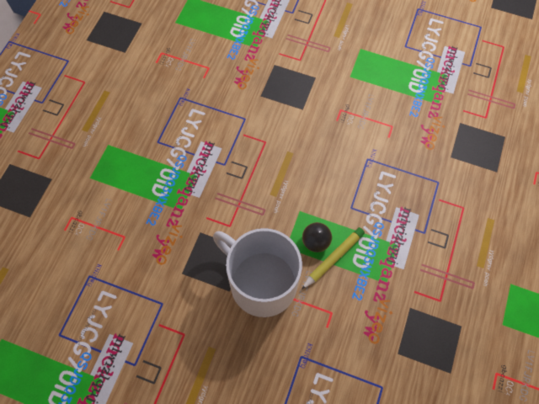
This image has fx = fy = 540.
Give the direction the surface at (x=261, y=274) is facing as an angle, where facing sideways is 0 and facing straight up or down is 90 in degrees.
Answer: 90 deg
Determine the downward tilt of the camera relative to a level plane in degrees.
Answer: 68 deg
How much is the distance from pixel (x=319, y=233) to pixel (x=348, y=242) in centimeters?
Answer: 4.9 centimeters
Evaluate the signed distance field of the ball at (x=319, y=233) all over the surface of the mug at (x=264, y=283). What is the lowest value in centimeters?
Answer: 2.8 centimeters
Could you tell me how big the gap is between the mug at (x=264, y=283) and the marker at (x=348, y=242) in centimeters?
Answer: 0.6 centimeters
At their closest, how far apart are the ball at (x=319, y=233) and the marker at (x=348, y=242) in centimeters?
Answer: 1.0 centimeters
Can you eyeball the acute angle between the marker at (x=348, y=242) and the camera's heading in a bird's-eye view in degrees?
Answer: 44 deg
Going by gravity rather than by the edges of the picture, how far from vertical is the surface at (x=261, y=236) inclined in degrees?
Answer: 0 deg
